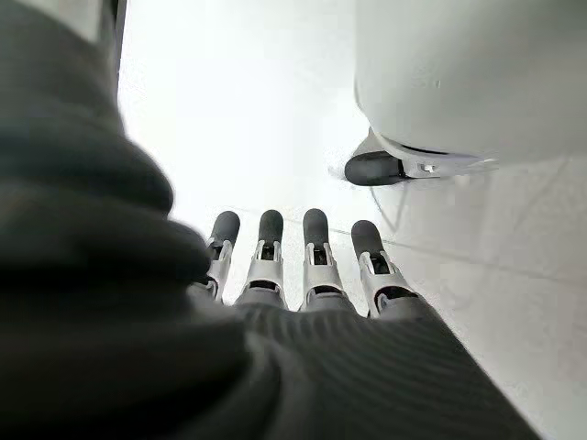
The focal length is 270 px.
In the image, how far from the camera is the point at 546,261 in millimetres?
426

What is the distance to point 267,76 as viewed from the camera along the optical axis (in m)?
0.533

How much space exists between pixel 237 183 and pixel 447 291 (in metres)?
0.415

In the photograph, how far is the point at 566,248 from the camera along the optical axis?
1.379ft

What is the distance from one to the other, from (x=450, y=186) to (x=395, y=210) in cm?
9.4

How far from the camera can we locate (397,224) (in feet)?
1.536

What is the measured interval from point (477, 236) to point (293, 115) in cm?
37.9

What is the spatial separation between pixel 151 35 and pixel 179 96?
15.4 cm

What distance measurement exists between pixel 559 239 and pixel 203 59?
711 mm

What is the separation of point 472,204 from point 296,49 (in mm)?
421

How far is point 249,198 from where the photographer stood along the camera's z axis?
532 millimetres

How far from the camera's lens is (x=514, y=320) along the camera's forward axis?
0.432m

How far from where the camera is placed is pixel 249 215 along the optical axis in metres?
0.531

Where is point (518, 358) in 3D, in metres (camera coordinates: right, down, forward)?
(0.402, 0.221, 0.429)

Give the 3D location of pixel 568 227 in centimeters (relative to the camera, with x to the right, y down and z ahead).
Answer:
(47.5, 0.9, 42.0)

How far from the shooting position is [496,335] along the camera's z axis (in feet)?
1.431

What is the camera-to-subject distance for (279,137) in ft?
1.726

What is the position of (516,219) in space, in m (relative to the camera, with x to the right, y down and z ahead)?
(0.400, -0.004, 0.435)
